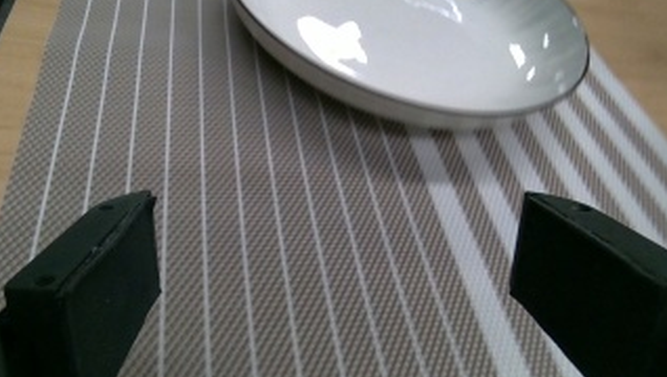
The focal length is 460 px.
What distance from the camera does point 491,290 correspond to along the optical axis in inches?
6.49

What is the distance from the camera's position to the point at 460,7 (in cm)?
27.7

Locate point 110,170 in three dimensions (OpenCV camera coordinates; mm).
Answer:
(-78, -6, 153)

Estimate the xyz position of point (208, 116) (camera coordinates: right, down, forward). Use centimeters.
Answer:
(-5.0, -2.9, 17.9)

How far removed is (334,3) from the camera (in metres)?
0.25

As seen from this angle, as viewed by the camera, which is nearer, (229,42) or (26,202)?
(26,202)

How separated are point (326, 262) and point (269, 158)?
0.156 feet

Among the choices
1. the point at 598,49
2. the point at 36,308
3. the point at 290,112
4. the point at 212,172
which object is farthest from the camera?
the point at 598,49

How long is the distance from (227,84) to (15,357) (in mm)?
150

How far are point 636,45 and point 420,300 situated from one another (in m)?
0.27

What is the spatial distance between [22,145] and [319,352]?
12.3cm

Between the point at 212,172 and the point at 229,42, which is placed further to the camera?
the point at 229,42

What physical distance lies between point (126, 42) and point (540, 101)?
0.18m

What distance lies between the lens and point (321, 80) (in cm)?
17.3

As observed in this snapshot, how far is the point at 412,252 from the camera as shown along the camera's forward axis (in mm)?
166

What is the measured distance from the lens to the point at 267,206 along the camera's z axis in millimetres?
161

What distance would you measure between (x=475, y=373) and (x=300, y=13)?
0.18 metres

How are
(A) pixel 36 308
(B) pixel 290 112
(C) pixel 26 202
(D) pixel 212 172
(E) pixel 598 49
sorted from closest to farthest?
(A) pixel 36 308 < (C) pixel 26 202 < (D) pixel 212 172 < (B) pixel 290 112 < (E) pixel 598 49

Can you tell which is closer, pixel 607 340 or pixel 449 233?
pixel 607 340

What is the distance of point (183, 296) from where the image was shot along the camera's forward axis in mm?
134

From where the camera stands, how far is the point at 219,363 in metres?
0.12

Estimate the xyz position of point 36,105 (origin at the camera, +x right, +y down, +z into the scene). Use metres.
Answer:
(-0.111, -0.031, 0.161)

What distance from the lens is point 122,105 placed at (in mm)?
171
